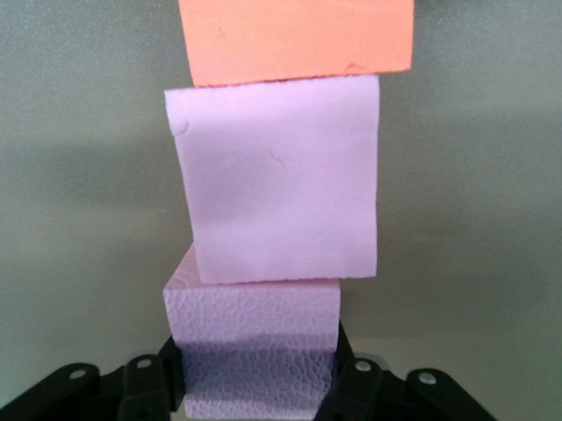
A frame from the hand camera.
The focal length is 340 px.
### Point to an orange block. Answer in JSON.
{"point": [294, 39]}

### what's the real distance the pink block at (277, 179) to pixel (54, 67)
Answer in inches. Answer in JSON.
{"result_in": 4.9}

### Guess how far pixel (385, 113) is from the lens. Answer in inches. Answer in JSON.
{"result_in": 5.8}

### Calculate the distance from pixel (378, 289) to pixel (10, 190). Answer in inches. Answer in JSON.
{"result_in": 7.7}

